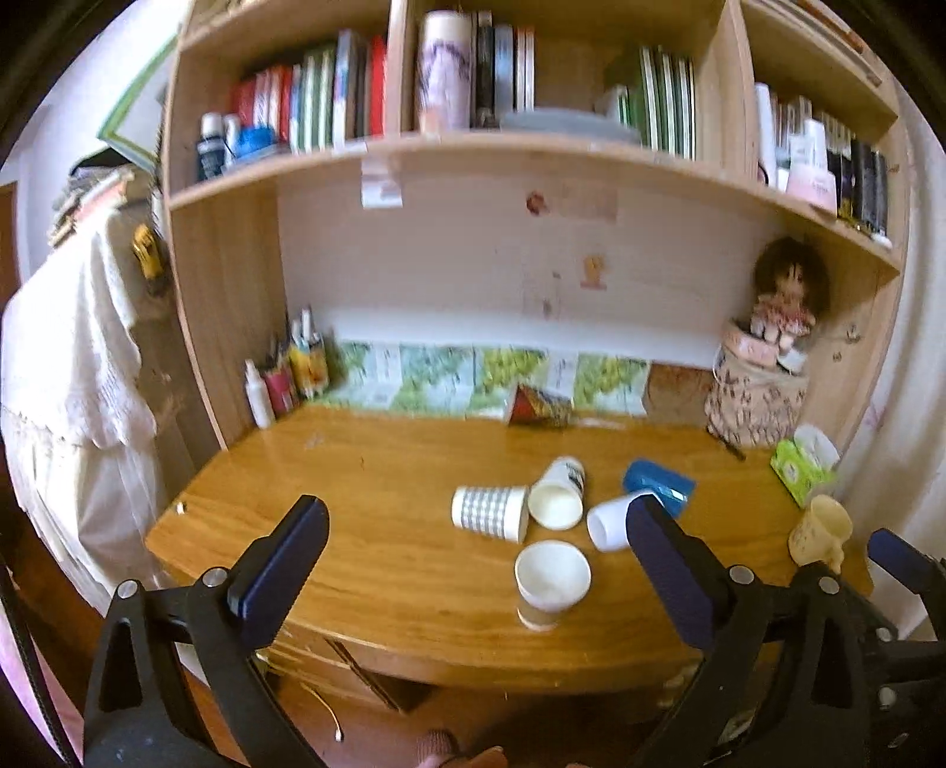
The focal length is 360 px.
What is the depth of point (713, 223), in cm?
51.6
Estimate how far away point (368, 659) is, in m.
0.339
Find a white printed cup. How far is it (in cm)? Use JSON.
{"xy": [557, 493], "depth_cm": 42.5}
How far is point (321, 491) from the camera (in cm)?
48.9
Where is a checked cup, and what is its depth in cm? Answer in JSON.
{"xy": [490, 511], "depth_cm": 40.1}
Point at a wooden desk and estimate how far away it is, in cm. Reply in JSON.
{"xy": [378, 556], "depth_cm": 39.8}
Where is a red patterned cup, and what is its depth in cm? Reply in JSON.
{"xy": [540, 407], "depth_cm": 60.3}
